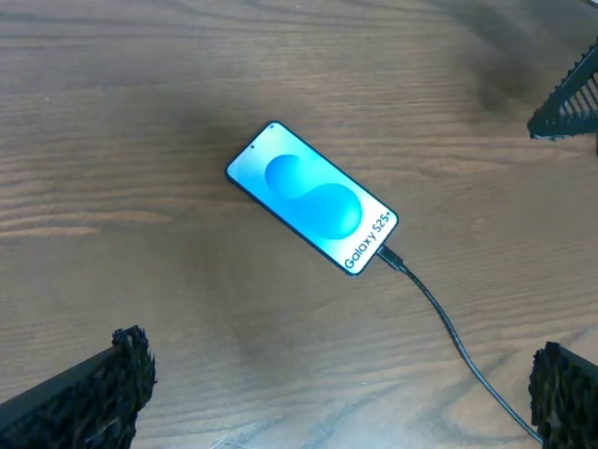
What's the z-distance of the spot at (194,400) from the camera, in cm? 32.9
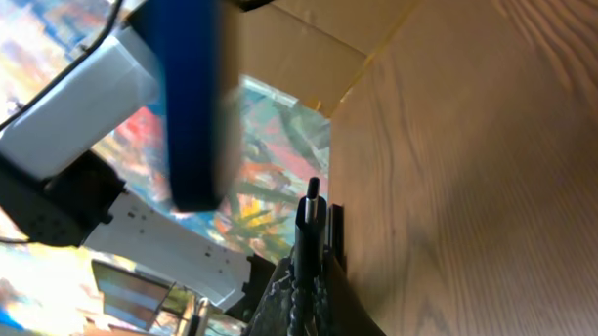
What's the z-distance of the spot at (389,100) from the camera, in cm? 60.1
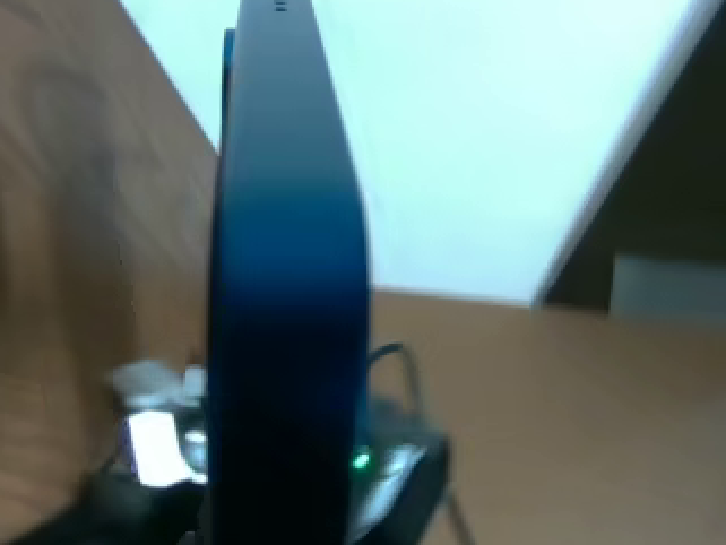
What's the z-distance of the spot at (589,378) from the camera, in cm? 107.7
